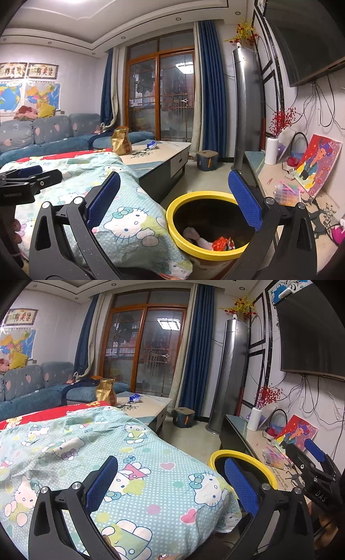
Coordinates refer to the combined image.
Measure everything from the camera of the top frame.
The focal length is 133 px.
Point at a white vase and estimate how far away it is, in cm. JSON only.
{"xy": [271, 150], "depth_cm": 76.3}
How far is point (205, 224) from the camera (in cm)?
38.8
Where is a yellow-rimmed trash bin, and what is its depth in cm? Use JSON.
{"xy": [172, 206], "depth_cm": 32.5}
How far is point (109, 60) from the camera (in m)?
2.60
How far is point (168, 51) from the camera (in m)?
2.35
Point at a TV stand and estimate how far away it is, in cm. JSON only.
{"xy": [271, 174], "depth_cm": 62.1}
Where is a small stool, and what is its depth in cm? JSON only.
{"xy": [206, 160], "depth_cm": 177.4}
